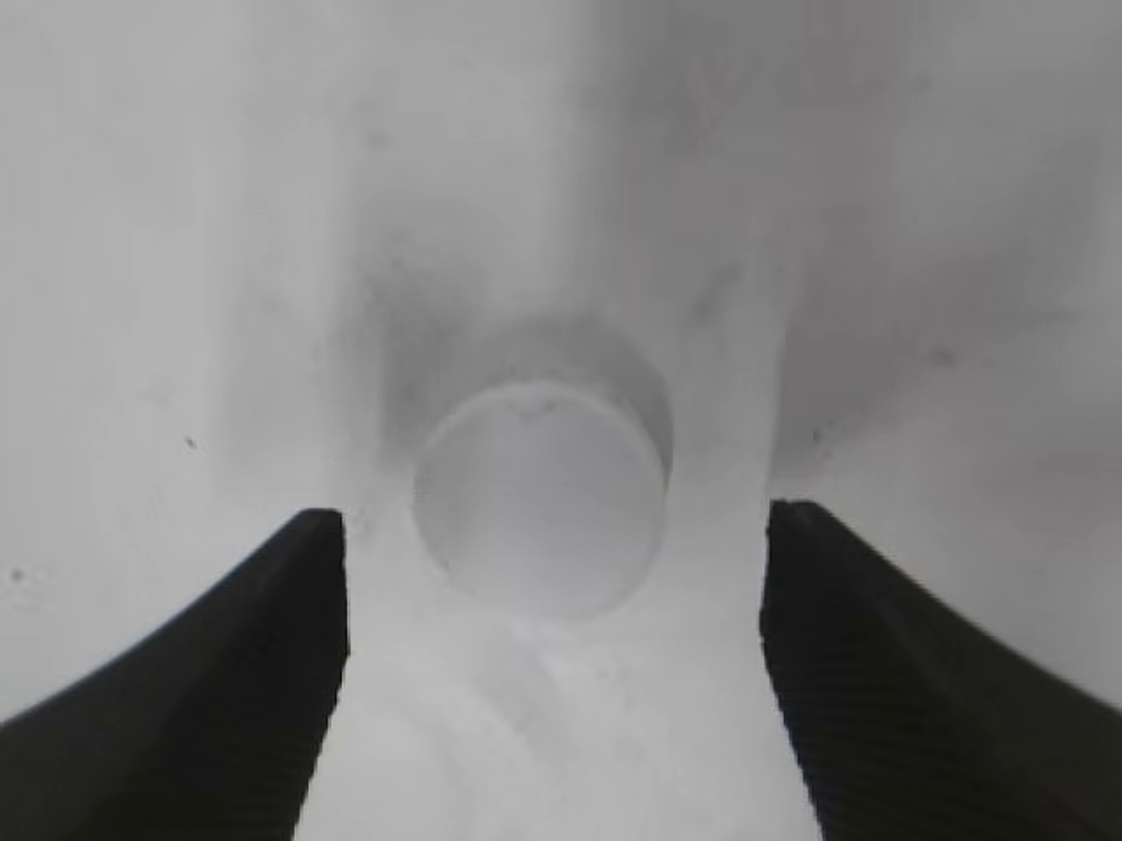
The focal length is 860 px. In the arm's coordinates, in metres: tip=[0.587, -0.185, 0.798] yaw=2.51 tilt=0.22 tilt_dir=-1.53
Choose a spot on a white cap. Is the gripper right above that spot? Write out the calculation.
White cap: at (540, 496)
Going straight down, the gripper lands at: (571, 513)
Error right in the image ≈ -0.005 m
Error up in the image ≈ 0.003 m
Image right, in the arm's axes = (cos(yaw), sin(yaw)) = (cos(2.51), sin(2.51)) = (-0.807, 0.590)
Image up, in the arm's axes = (-sin(yaw), cos(yaw)) = (-0.590, -0.807)
Move = error right × image right + error up × image up = -0.005 × (-0.807, 0.590) + 0.003 × (-0.590, -0.807) = (0.002, -0.005) m
Target = tip + move = (0.587, -0.185) + (0.002, -0.005) = (0.589, -0.190) m
Length of the move = √(0.002² + (-0.005)²) = 0.005 m
Lined up (within 0.02 m)? 0.005 < 0.02, so yes
